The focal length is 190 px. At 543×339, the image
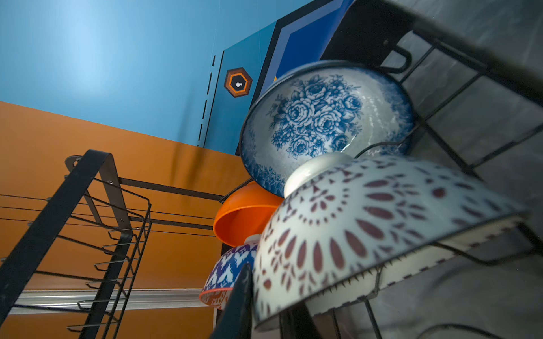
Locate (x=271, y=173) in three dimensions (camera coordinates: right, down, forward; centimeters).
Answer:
(0.6, 0.8, 17.6)

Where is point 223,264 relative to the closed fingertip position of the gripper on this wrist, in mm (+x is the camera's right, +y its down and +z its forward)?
(-35, 31, 71)

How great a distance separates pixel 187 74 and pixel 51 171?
1.074ft

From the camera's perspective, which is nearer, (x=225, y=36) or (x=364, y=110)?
(x=364, y=110)

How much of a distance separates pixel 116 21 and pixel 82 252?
21.79 inches

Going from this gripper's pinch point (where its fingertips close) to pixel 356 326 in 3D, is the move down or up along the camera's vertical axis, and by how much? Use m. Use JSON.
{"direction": "down", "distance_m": 0.071}

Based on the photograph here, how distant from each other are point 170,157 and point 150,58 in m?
0.171

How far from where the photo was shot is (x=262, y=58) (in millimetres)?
305

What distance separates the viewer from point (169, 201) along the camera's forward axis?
454 millimetres

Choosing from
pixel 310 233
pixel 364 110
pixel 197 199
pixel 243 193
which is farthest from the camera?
pixel 197 199

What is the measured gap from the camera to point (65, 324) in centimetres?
56.8

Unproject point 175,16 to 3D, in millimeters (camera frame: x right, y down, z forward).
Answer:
(-122, -190, 261)

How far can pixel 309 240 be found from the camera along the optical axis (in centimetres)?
6.2

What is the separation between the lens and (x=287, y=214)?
0.254 feet

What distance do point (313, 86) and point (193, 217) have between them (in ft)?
1.490

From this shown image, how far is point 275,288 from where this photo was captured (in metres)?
0.062

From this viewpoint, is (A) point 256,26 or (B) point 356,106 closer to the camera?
(B) point 356,106

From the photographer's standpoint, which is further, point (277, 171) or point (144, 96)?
point (144, 96)

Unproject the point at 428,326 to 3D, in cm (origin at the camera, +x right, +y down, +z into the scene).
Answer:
(9.7, 9.0, 11.2)

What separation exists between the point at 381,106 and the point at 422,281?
0.110 metres

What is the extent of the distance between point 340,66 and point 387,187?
67 mm

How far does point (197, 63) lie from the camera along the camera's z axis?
0.297m

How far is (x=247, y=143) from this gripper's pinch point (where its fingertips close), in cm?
8.3

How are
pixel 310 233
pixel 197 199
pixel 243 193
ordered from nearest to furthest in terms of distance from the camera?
1. pixel 310 233
2. pixel 243 193
3. pixel 197 199

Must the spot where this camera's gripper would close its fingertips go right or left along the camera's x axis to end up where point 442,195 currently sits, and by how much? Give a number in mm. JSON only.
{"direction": "right", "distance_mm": 50}

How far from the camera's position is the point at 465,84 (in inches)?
4.58

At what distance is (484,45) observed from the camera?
114mm
